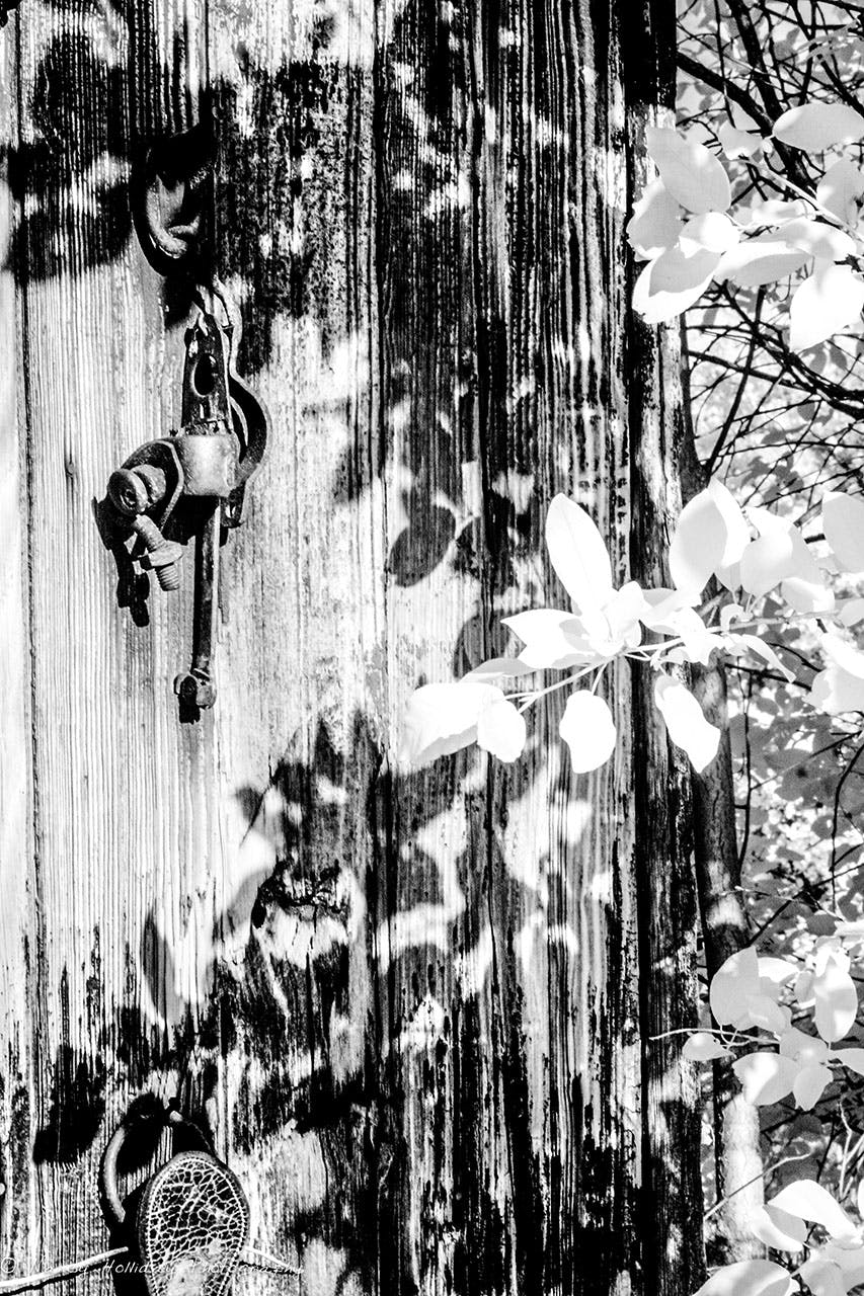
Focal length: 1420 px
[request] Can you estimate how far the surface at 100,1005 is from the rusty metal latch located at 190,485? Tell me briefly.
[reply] Straight line: 0.254 m.
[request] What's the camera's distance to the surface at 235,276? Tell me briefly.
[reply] 0.700 m or so.
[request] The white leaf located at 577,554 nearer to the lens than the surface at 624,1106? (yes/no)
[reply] Yes
